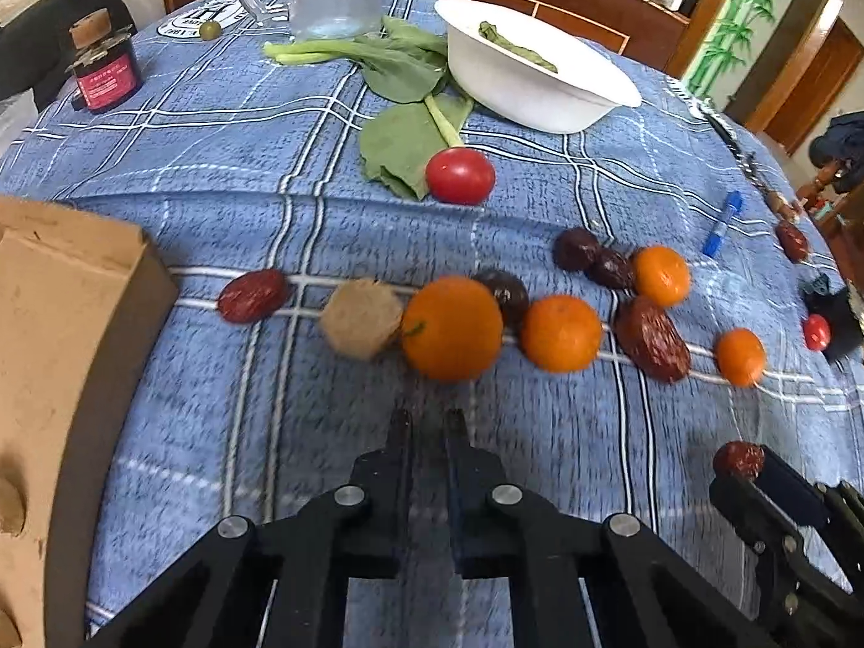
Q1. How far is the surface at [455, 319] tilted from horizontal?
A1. 11°

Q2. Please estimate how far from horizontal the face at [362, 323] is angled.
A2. 9°

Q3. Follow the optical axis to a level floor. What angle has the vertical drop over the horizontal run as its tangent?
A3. 63°

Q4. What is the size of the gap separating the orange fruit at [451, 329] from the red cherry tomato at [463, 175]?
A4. 5.5 cm

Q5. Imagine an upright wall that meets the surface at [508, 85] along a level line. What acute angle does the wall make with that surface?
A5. 18°

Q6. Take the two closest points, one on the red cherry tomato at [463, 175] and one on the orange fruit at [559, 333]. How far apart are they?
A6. 6.0 cm

